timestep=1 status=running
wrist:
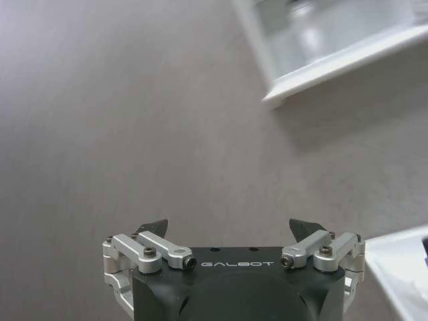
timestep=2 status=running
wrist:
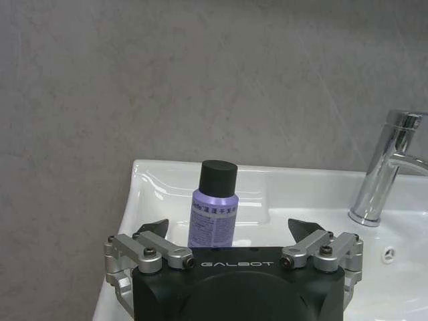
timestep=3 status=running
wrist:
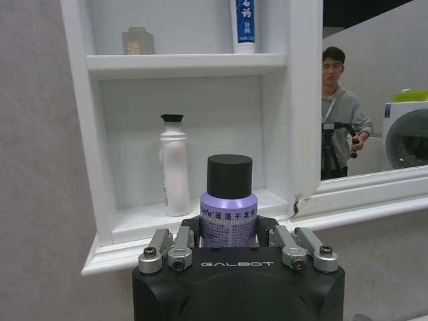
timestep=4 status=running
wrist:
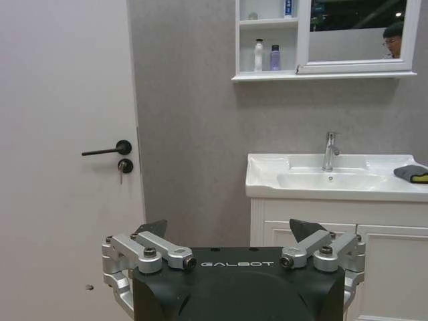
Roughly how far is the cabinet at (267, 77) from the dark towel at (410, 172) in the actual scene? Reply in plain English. Somewhere around 72.5 cm.
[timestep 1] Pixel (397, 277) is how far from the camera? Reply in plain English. 6.0 cm.
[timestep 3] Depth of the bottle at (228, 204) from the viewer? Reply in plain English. Maybe 17.8 cm.
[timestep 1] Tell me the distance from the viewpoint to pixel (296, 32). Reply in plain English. The camera is 6.3 cm from pixel (296, 32).
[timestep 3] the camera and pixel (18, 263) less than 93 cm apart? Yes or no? Yes.
